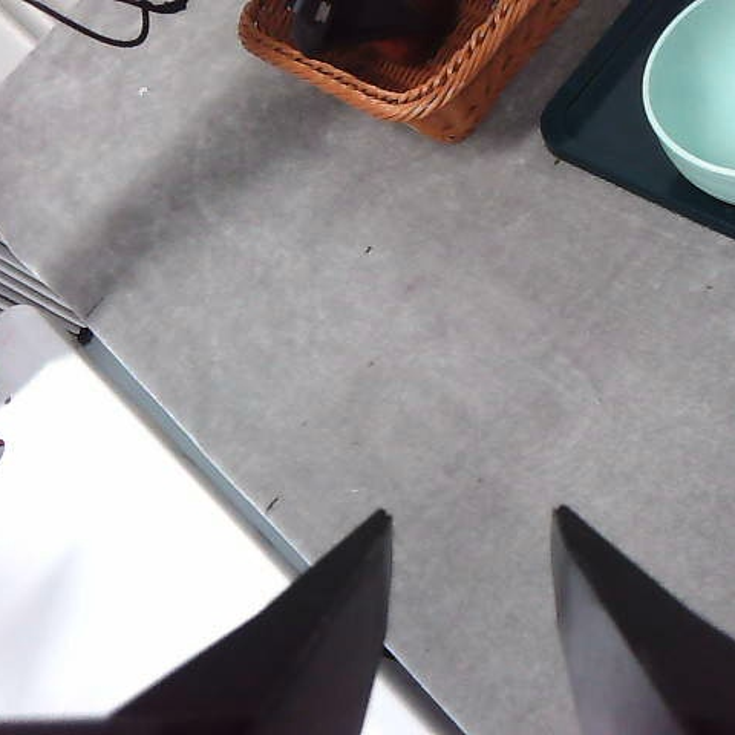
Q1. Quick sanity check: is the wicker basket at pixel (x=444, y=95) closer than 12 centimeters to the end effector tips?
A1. No.

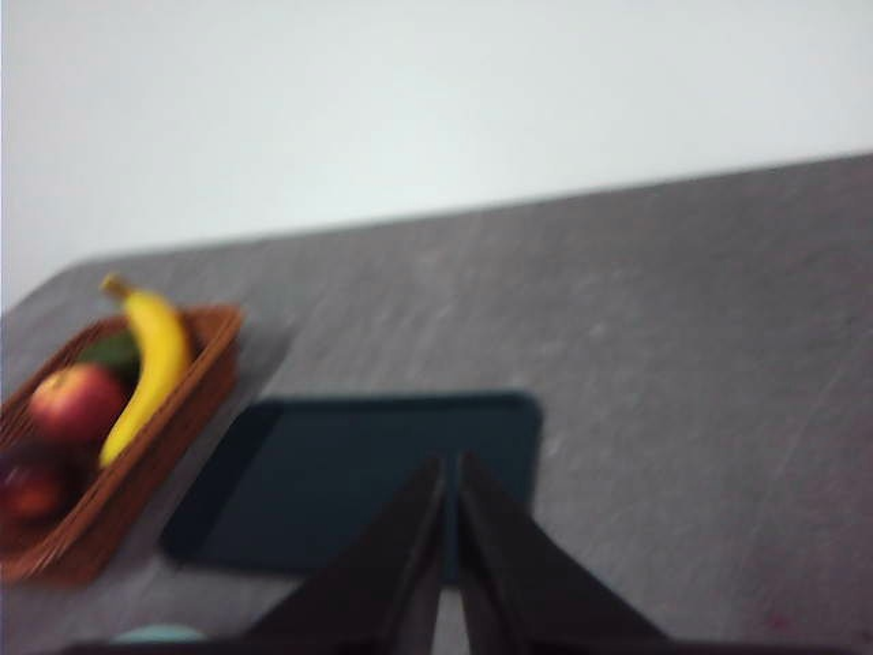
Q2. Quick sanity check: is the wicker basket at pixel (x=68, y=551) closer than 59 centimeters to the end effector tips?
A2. Yes.

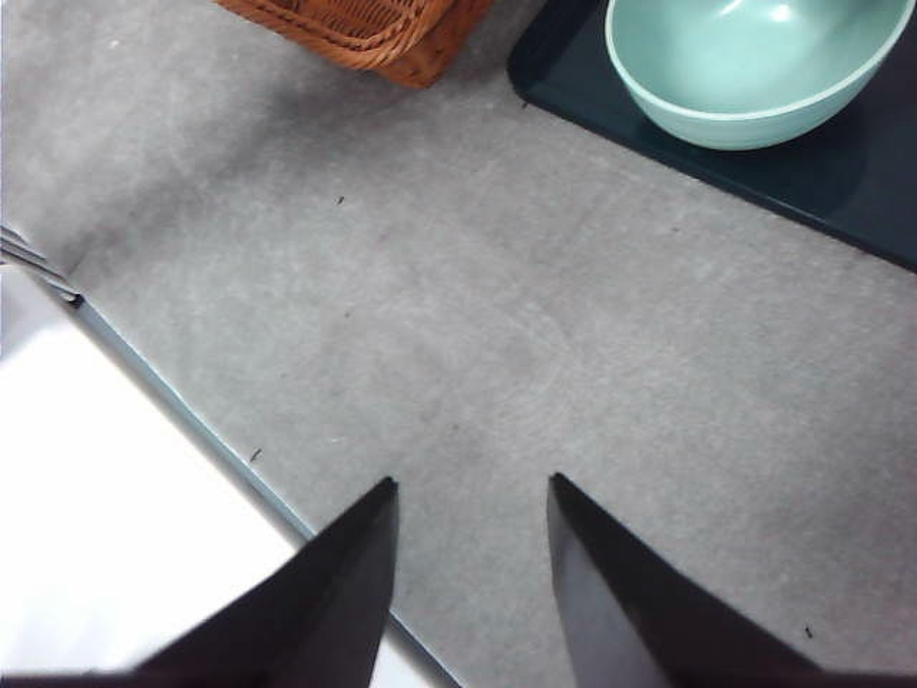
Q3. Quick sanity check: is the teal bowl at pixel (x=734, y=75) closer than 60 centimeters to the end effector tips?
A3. Yes.

